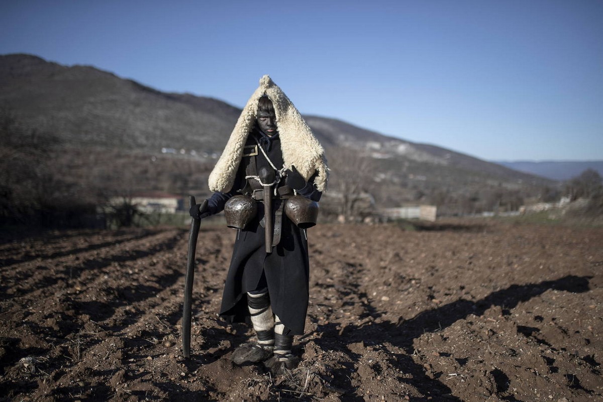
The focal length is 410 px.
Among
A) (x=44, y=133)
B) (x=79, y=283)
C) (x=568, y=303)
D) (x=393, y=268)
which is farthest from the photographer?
(x=44, y=133)

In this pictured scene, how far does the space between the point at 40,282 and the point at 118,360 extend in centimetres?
306

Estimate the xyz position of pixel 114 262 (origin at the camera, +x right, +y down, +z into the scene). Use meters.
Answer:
(-3.36, 1.10, 7.34)

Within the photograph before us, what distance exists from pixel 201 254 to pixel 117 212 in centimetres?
809

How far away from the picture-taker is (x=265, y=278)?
3.40 meters

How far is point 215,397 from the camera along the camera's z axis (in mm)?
2828

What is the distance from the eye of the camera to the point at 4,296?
4867 millimetres

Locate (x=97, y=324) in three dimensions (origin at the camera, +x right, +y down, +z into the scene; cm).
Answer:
(-213, 128, 426)

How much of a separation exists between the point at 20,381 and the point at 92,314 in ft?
5.71

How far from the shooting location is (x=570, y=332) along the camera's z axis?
3.78 meters

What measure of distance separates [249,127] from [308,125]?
513 mm

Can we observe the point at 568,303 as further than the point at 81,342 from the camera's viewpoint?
Yes

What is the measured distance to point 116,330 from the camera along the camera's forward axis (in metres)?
4.21

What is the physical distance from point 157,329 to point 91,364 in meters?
1.03

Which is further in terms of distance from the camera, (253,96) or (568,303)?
(568,303)

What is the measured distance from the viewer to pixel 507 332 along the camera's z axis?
3.86 metres

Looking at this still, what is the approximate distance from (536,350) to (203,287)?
447 cm

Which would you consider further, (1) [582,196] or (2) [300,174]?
(1) [582,196]

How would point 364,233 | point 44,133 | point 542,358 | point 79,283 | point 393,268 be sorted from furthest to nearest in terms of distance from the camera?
point 44,133
point 364,233
point 393,268
point 79,283
point 542,358

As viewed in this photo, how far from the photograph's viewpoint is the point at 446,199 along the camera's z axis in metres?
27.5

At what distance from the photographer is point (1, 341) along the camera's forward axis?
11.1 ft

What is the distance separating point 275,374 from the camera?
320 centimetres

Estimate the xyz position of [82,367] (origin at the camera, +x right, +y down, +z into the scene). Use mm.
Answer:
(-1675, 1268, 3125)
